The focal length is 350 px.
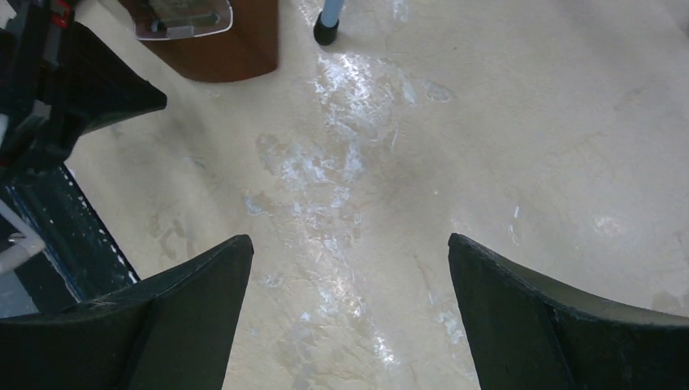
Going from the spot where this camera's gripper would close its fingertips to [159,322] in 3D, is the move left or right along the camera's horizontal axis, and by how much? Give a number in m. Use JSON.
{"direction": "left", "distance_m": 0.041}

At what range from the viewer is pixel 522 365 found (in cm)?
8.6

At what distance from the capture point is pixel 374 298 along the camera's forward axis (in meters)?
0.307

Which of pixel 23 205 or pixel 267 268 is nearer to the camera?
pixel 267 268

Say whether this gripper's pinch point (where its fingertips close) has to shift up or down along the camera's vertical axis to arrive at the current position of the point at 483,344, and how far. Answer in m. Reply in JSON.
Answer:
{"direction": "down", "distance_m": 0.020}

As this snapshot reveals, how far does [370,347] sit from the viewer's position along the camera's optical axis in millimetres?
311

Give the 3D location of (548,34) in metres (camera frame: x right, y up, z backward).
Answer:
(0.153, 0.128, -0.270)

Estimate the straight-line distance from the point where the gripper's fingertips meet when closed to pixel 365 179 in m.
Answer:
0.160

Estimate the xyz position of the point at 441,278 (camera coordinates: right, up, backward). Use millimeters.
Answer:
(76, -66, -296)

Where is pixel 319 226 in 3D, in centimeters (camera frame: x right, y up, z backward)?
(-2.8, -2.3, -31.1)

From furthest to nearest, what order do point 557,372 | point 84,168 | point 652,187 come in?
point 84,168
point 652,187
point 557,372

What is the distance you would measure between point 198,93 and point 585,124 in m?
0.328

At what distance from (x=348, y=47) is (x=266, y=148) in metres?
0.111

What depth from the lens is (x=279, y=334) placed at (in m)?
0.325

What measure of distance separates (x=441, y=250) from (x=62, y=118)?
273mm

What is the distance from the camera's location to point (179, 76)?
1.066 feet

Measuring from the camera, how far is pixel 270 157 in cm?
31.5

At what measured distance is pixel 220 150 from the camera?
0.323m

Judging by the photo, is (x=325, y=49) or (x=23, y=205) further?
(x=23, y=205)

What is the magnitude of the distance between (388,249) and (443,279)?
0.170 feet

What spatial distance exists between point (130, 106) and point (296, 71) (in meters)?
0.132

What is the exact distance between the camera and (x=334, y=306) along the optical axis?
1.030ft

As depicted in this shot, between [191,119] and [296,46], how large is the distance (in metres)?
0.118

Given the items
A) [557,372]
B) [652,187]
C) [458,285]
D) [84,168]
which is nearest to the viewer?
[557,372]

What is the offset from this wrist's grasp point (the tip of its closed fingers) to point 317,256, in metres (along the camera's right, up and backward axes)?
(-0.028, -0.024, -0.165)

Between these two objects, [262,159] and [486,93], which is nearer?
[486,93]

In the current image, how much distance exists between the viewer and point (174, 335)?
0.277ft
